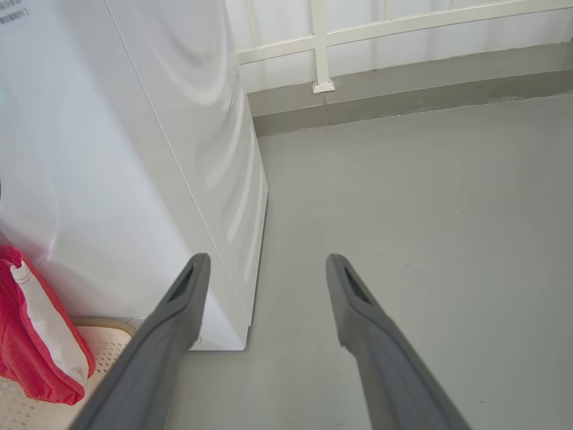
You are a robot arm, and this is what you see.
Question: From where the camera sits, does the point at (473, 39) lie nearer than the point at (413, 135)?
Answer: nope

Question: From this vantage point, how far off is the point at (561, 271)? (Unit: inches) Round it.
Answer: 19 in

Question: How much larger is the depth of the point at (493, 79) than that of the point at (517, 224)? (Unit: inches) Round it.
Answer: 14 in

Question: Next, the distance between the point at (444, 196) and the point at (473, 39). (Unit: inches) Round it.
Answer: 30 in

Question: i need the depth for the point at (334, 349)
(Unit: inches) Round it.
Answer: 17 in

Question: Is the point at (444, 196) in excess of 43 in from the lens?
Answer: nope

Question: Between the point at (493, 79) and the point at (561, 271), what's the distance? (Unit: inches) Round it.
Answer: 27 in

